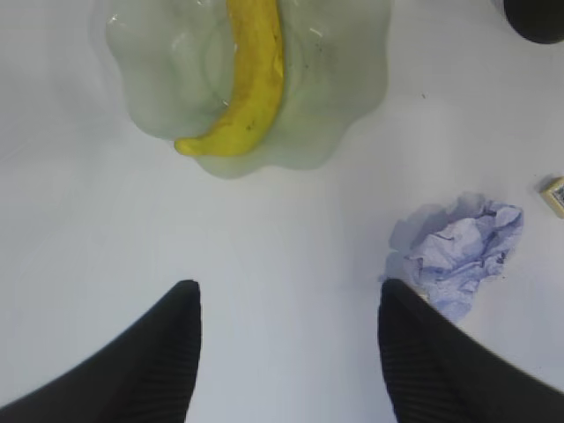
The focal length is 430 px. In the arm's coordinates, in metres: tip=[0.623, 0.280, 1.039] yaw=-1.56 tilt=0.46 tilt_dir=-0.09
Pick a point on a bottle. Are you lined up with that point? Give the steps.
Bottle: pixel (538, 19)
Spot straight below the gripper: (270, 260)
Gap right in the image ≈ 0.229 m
Gap up in the image ≈ 0.213 m
Image right, in the arm's axes = (cos(yaw), sin(yaw)) = (cos(-1.56), sin(-1.56)) = (0.011, -1.000)
Image up, in the arm's axes = (-sin(yaw), cos(yaw)) = (1.000, 0.011)
Move = gap right * image right + gap up * image up = 0.229 * (0.011, -1.000) + 0.213 * (1.000, 0.011) = (0.216, -0.227) m
New position = tip + move = (0.623, 0.280) + (0.216, -0.227) = (0.839, 0.053) m
Distance to move = sqrt(0.216^2 + (-0.227)^2) = 0.313 m
Lined up (within 0.02 m)? 0.313 >= 0.02, so no
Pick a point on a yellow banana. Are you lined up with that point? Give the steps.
Yellow banana: pixel (248, 119)
Spot straight below the gripper: (270, 260)
Gap right in the image ≈ -0.020 m
Gap up in the image ≈ 0.111 m
Image right, in the arm's axes = (cos(yaw), sin(yaw)) = (cos(-1.56), sin(-1.56)) = (0.011, -1.000)
Image up, in the arm's axes = (-sin(yaw), cos(yaw)) = (1.000, 0.011)
Move = gap right * image right + gap up * image up = -0.020 * (0.011, -1.000) + 0.111 * (1.000, 0.011) = (0.111, 0.021) m
New position = tip + move = (0.623, 0.280) + (0.111, 0.021) = (0.734, 0.301) m
Distance to move = sqrt(0.111^2 + 0.021^2) = 0.113 m
Lined up (within 0.02 m)? 0.113 >= 0.02, so no
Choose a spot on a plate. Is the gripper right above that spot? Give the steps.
Plate: pixel (171, 46)
Spot straight below the gripper: (270, 260)
Gap right in the image ≈ -0.088 m
Gap up in the image ≈ 0.183 m
Image right, in the arm's axes = (cos(yaw), sin(yaw)) = (cos(-1.56), sin(-1.56)) = (0.011, -1.000)
Image up, in the arm's axes = (-sin(yaw), cos(yaw)) = (1.000, 0.011)
Move = gap right * image right + gap up * image up = -0.088 * (0.011, -1.000) + 0.183 * (1.000, 0.011) = (0.182, 0.090) m
New position = tip + move = (0.623, 0.280) + (0.182, 0.090) = (0.805, 0.370) m
Distance to move = sqrt(0.182^2 + 0.090^2) = 0.203 m
Lined up (within 0.02 m)? 0.203 >= 0.02, so no
